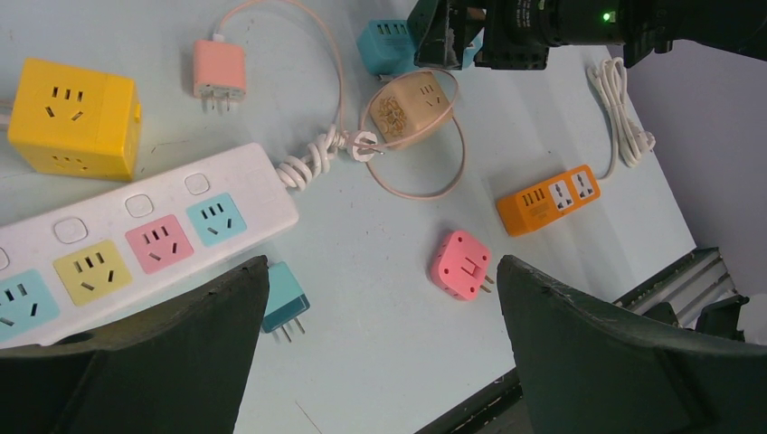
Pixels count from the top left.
If the white power strip were slid straight toward the beige cube socket, would it move right or left across the image? Return JSON.
Answer: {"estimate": "right"}
If the gripper slid straight sideways into the white power strip, which side of the white power strip, as the camera sees it, would not take the hit, right or left? Return JSON.
Answer: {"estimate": "left"}
If the lens is focused on the white power strip, should I tell the photographer to turn the focus nearer or farther to sharpen the beige cube socket? Return JSON.
Answer: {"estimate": "farther"}
Relative to the beige cube socket, does the white power strip belong to the foreground or the background of the shot? Return JSON.
Answer: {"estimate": "the foreground"}
